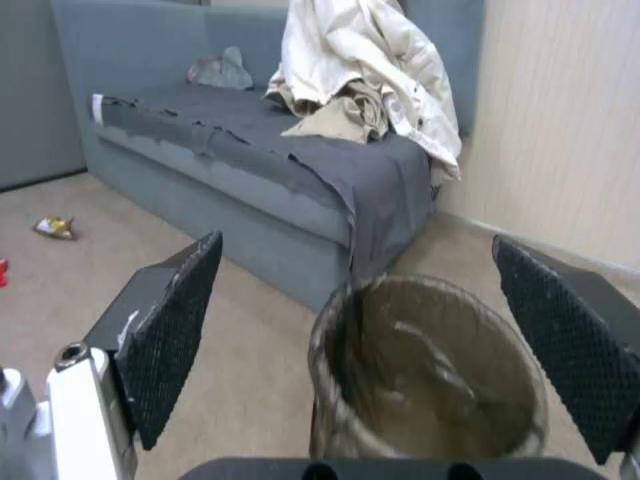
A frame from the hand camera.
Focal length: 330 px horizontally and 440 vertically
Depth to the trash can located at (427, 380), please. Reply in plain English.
About 47.4 cm.

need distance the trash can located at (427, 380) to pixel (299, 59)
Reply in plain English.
Just about 91.9 cm.

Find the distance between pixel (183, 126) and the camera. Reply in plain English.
Roughly 92.5 cm.

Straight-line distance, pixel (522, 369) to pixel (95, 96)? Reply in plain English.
I get 142.5 cm.

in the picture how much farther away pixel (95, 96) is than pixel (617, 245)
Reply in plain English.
By about 17.1 cm.

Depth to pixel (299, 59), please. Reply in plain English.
111.0 cm, roughly.

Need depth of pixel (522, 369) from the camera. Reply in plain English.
It's 35.8 cm away.

